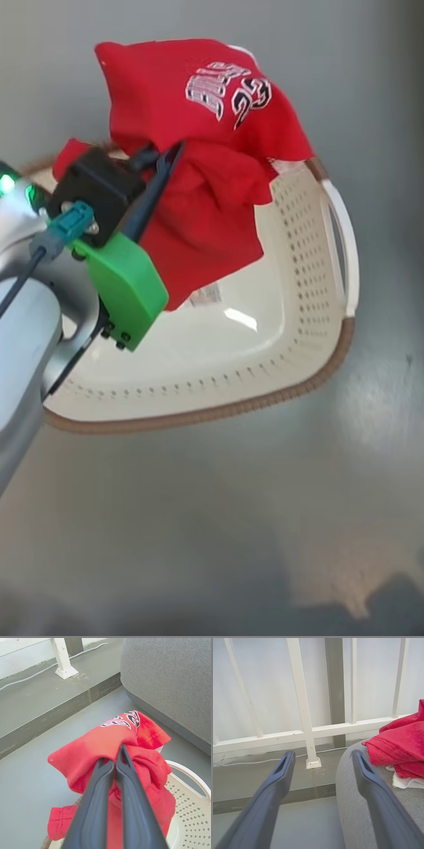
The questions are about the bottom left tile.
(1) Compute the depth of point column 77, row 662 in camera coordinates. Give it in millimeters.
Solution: 644
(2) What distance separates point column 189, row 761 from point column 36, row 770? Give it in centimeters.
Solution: 47.2
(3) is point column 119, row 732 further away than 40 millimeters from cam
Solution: yes
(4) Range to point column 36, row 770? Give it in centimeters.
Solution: 44.0
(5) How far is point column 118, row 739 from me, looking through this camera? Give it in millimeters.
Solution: 94
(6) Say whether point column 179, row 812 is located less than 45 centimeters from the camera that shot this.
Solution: yes
